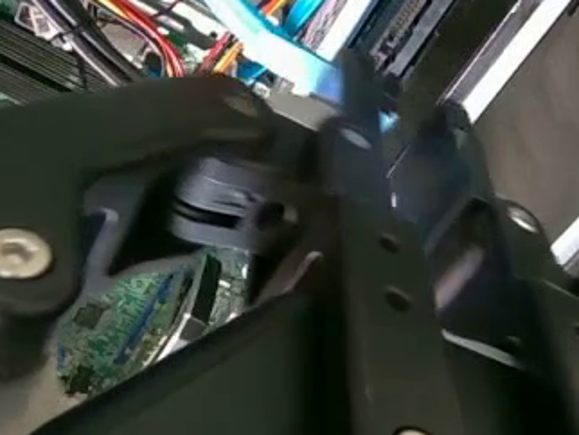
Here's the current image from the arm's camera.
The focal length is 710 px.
[request] Compute the depth difference, the spot at column 33, row 56 minus the spot at column 378, row 277.
a: 53cm
b: 24cm
[reply] b: 24cm
[request] Compute the depth difference, the spot at column 92, row 45 minus the spot at column 380, row 132.
a: 14cm
b: 30cm
[reply] a: 14cm
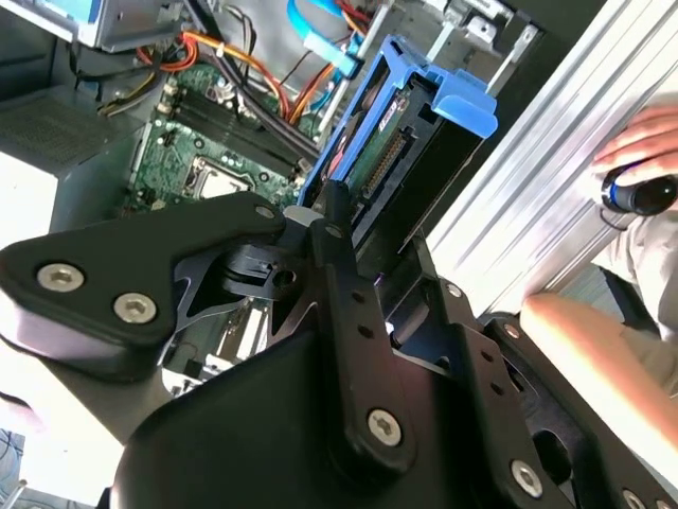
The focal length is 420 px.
[request] Compute the depth difference, the spot at column 53, row 137 minus the spot at column 529, row 492.
a: 28cm
b: 47cm
c: 16cm
[reply] a: 28cm
[request] Compute the depth difference, the spot at column 185, row 212 minus the spot at column 108, row 367.
a: 2cm
b: 3cm
c: 1cm
[reply] b: 3cm
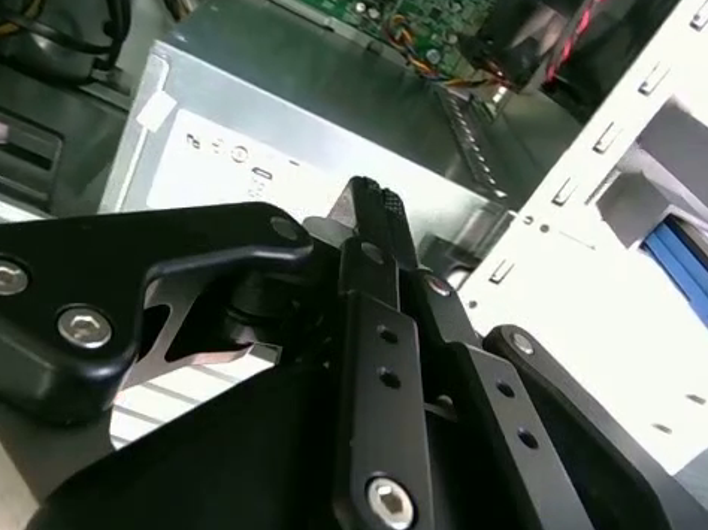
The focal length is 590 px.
[request] Compute the depth difference, the spot at column 427, row 178 minus the spot at column 73, row 306.
a: 9cm
b: 14cm
[reply] b: 14cm
[request] Compute the depth difference, the spot at column 478, row 227 minus the spot at column 318, row 529.
a: 31cm
b: 57cm
c: 16cm
[reply] c: 16cm
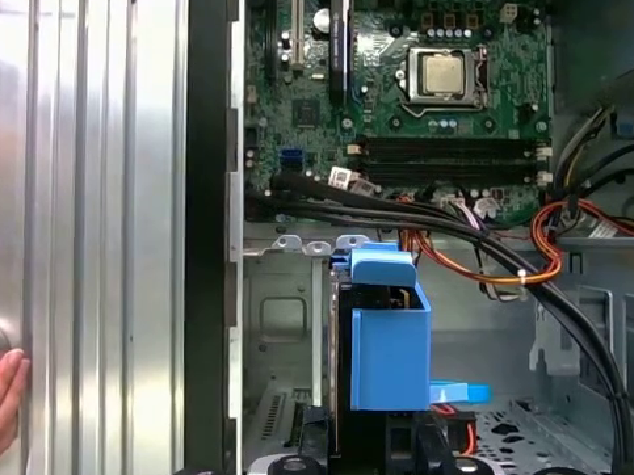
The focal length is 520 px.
[request] Compute the depth difference, the spot at column 370, row 71 minus the spot at column 335, row 30.
a: 10cm
b: 7cm
c: 5cm
[reply] b: 7cm
